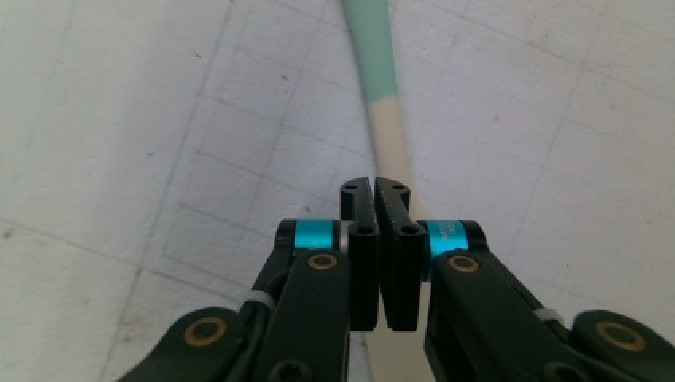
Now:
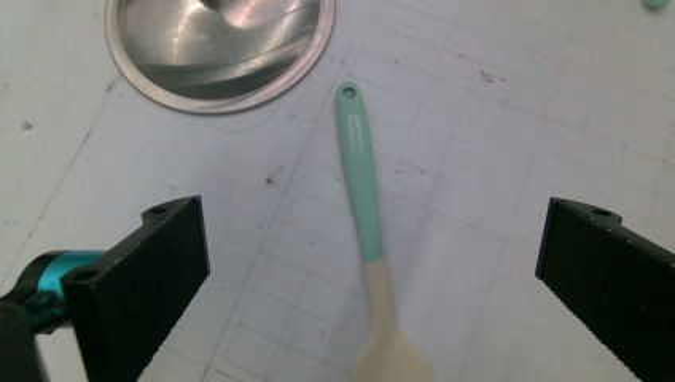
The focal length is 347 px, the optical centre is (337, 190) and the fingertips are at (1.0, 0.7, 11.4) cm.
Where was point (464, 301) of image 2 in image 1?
[515, 158]
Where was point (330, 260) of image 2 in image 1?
[314, 103]
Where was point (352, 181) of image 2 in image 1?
out of view
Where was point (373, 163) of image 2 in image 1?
out of view
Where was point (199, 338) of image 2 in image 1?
[122, 228]
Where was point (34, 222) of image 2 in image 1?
out of view
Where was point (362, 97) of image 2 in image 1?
out of view
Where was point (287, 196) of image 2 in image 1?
[238, 4]
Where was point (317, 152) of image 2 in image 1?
out of view
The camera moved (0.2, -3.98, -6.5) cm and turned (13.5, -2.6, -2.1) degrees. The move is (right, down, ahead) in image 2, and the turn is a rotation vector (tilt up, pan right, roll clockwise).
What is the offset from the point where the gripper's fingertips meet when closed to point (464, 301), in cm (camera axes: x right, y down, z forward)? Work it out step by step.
Match in image 1: (515, 158)
Lens distortion: small
With the camera's turn undone = (515, 158) rotated by (-13.5, 2.6, 2.1) degrees = (537, 248)
Disparity in x = 537 − 464 = 73 px
Pixels from centre = 537 − 337 = 200 px
Depth = (focal length × move right − pixels from centre × move ahead) / disparity = (347 × 0.2 − 200 × (-6.5)) / 73 = (69.4 − (-1300)) / 73 = 1369.4 / 73 = 18.8 cm
Right of the camera = (x − centre x) × depth / focal length = (464 − 337) × 18.8 / 347 = 6.9 cm
Down from the camera = (y − centre y) × depth / focal length = (301 − 190) × 18.8 / 347 = 6.0 cm
Offset = (right, down, depth) − fingertips = (6.9, 6.0, 18.8) − (1.0, 0.7, 11.4) = (5.9, 5.3, 7.4) cm
Between the fingers? no
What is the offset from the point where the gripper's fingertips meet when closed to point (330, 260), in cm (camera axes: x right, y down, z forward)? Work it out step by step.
Match in image 1: (314, 103)
Lens distortion: small
With the camera's turn undone = (314, 103) rotated by (-13.5, 2.6, 2.1) degrees = (332, 186)
Disparity in y = 186 − 260 = -74 px
Pixels from centre = 186 − 190 = -4 px
Depth = (focal length × move down − pixels from centre × move ahead) / disparity = (347 × (-3.98) − (-4) × (-6.5)) / (-74) = (-1381.06 − 26) / (-74) = -1407.06 / (-74) = 19.0 cm
Right of the camera = (x − centre x) × depth / focal length = (330 − 337) × 19.0 / 347 = -0.4 cm
Down from the camera = (y − centre y) × depth / focal length = (260 − 190) × 19.0 / 347 = 3.8 cm
Offset = (right, down, depth) − fingertips = (-0.4, 3.8, 19.0) − (1.0, 0.7, 11.4) = (-1.4, 3.1, 7.6) cm
Between the fingers? no
